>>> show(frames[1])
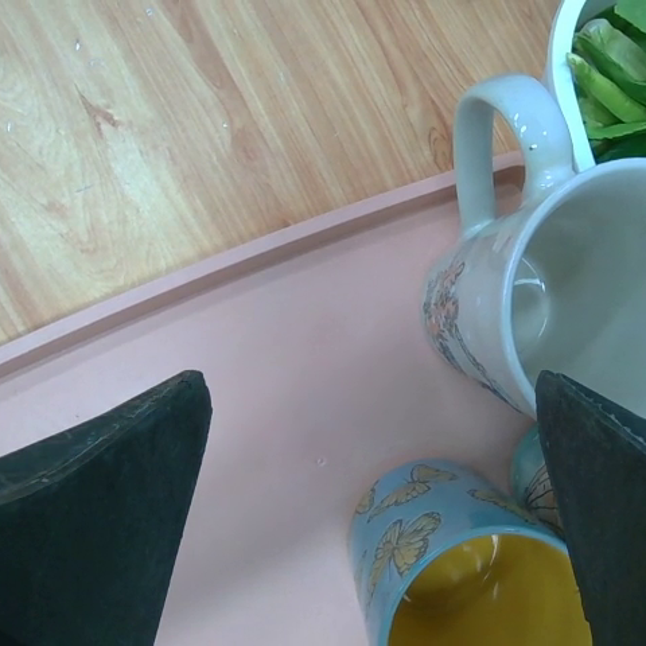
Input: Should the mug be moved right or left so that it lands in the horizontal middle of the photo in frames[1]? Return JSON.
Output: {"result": "left"}
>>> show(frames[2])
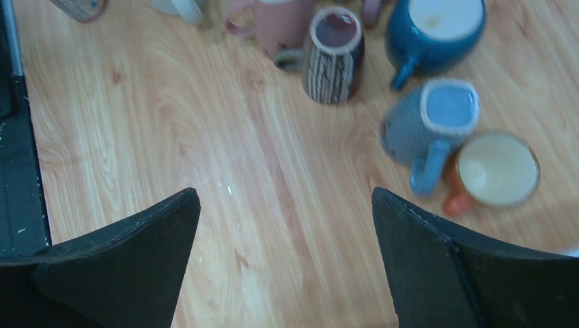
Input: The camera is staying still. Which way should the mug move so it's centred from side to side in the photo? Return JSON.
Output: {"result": "left"}
